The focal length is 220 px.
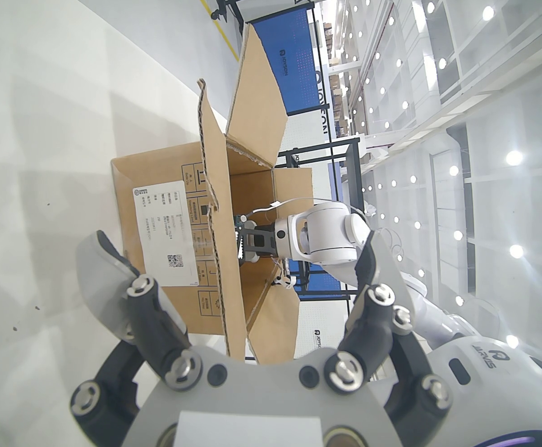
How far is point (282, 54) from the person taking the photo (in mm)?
3155

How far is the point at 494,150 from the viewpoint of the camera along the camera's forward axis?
3.64 metres

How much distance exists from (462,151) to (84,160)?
5868 millimetres

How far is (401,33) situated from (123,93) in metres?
5.97

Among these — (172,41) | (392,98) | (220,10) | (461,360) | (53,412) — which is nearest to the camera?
(53,412)

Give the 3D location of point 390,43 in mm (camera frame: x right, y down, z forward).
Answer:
(2557, -3826, 4410)

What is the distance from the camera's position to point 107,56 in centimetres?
26.6

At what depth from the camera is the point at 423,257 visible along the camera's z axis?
5232 millimetres

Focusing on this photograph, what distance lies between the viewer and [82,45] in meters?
0.23

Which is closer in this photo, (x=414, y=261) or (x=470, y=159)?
(x=470, y=159)

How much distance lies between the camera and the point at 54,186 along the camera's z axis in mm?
201

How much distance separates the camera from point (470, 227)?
14.108 feet

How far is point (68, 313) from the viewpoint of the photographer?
20.2cm

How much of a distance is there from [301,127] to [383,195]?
13.166 ft

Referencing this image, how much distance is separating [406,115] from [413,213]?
90.47 inches

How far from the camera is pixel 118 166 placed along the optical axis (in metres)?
0.26

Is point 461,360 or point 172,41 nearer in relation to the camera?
point 461,360

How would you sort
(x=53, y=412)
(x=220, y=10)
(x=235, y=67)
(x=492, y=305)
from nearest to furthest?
(x=53, y=412), (x=220, y=10), (x=235, y=67), (x=492, y=305)

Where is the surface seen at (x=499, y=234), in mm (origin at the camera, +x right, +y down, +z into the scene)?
(4127, 197, 3733)

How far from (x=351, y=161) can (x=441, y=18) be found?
15.877 feet

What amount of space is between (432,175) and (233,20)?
4.83 metres

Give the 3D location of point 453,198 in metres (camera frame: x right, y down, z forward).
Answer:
(3.803, -0.522, 4.444)
